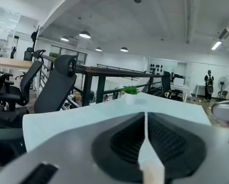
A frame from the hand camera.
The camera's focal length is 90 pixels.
Q1. Is it more than 5 ft from the camera to the spot at pixel <135, 9>? Format: JSON
A1. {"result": true}

Q2. Could you estimate how far the spot at pixel <120, 19> is from the camera? (Unit: feet) No need to be exact. Format: JSON
A2. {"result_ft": 12}

Q3. For this image, determine the depth of the spot at pixel <188, 29>. (Unit: feet) No need to be exact. Format: JSON
A3. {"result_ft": 8}

Q4. The spot at pixel <115, 5> closer than 20 ft to the lens? Format: JSON
A4. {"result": true}

Q5. Please report the distance between the lens and the spot at pixel <129, 110>. (Unit: feet) No need to be exact. Format: JSON
A5. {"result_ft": 2}

Q6. What's the distance between the spot at pixel <115, 5> and the spot at pixel <120, 19>? (Unit: feet) No need to be exact. Format: JSON
A6. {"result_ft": 3}

